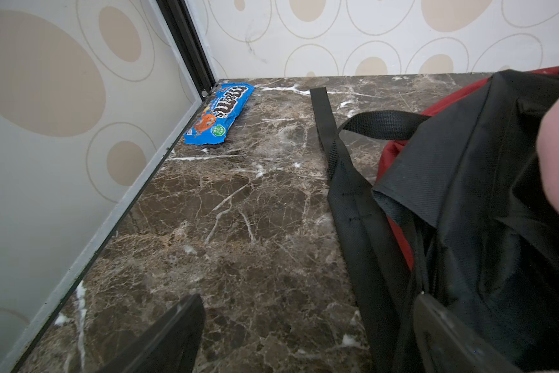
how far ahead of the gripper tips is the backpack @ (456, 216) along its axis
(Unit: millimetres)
Looks like 46 mm.
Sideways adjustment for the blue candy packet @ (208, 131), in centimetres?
Looks like 12.7 cm to the left.
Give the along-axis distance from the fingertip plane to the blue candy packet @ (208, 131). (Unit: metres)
Looks like 0.216 m.
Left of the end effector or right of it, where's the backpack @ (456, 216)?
right
